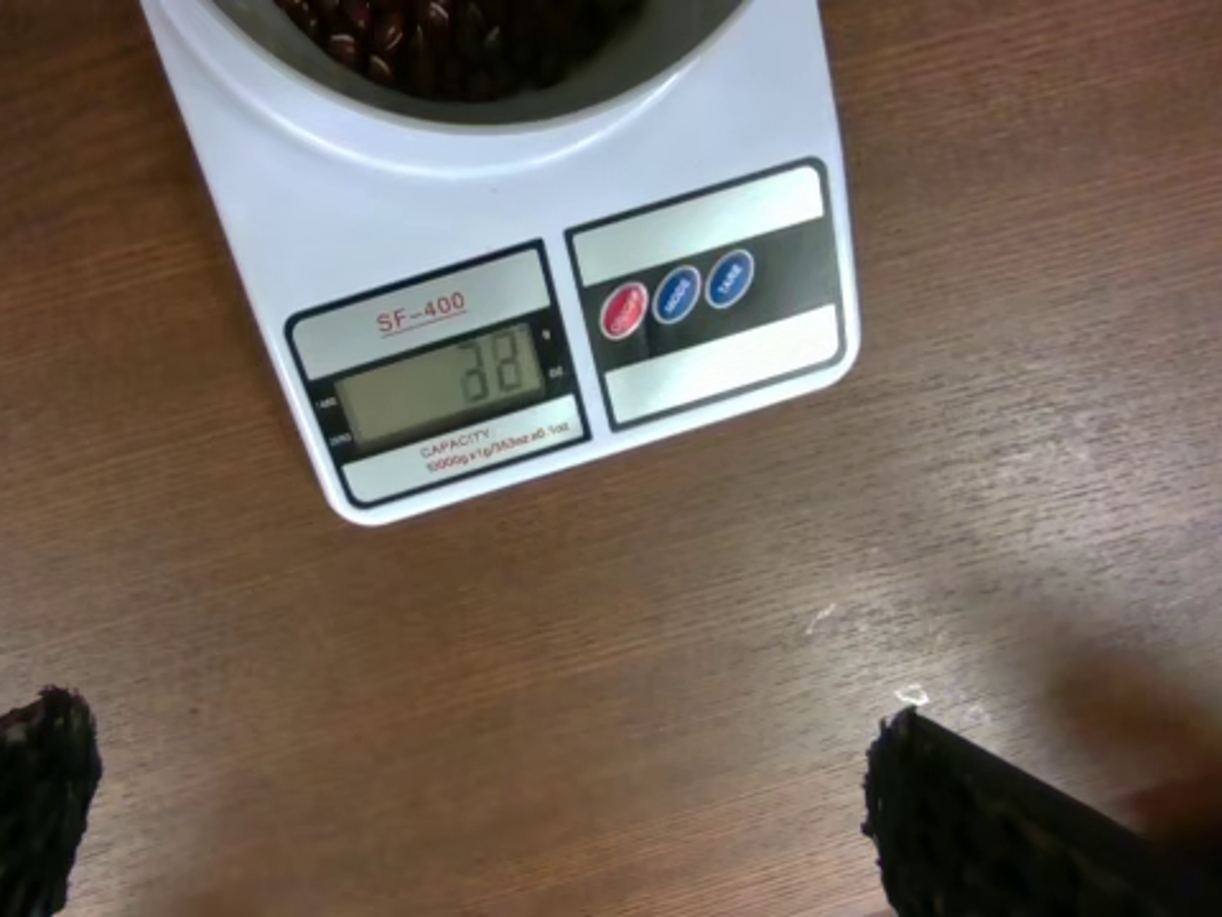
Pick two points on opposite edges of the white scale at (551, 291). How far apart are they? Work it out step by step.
Real size ≈ 15.2 cm
Edge pixels: (241, 269), (832, 93)
Size in pixels = sqrt((832 - 241)^2 + (269 - 93)^2) = 617 px
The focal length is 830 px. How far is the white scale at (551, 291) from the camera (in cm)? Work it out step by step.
Distance from the camera = focal length * real size / size in pixels = 830 * 15.2 / 617 = 20.4 cm
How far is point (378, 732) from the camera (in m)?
0.26
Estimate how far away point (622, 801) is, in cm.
27.5
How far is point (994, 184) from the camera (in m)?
0.24
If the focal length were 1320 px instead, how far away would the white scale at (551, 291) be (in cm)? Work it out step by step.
Distance from the camera = focal length * real size / size in pixels = 1320 * 15.2 / 617 = 32.5 cm
